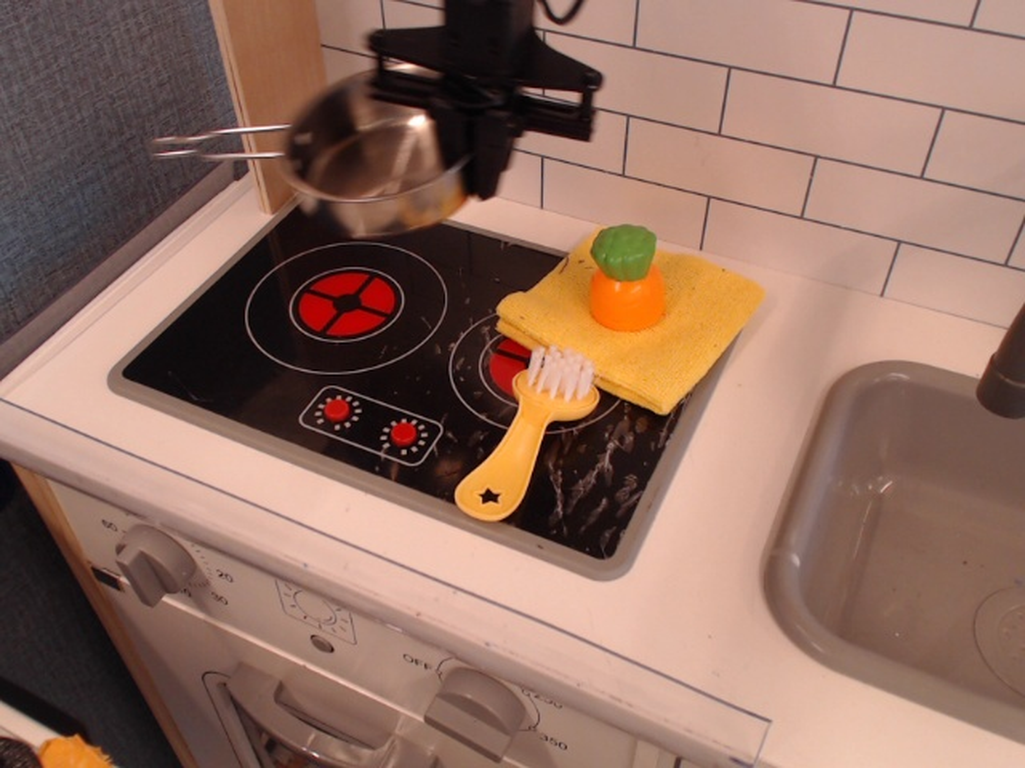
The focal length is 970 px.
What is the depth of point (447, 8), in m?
0.387
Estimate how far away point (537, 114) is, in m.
0.422
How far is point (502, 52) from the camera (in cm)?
39.5
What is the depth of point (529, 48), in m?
0.419
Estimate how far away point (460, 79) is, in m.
0.409
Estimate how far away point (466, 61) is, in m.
0.404
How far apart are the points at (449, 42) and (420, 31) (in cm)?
3.1
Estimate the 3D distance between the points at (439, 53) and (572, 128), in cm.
6.5
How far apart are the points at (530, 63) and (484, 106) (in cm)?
2.9
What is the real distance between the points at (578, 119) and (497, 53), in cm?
4.7
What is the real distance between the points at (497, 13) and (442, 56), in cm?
3.5
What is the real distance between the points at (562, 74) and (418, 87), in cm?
6.6
